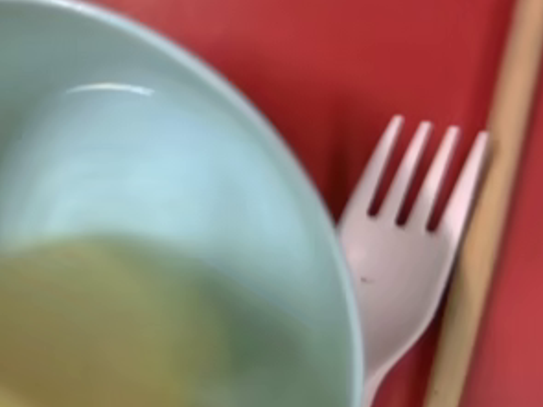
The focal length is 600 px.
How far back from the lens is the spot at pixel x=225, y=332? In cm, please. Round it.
~13cm.
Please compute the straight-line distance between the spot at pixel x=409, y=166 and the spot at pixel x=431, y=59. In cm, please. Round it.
~2cm.
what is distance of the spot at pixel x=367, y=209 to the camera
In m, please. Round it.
~0.13m.
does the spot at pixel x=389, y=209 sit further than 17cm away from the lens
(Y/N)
N.
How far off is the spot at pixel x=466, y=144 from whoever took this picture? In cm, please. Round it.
~13cm.
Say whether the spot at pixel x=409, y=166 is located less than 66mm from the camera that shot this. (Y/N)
N.
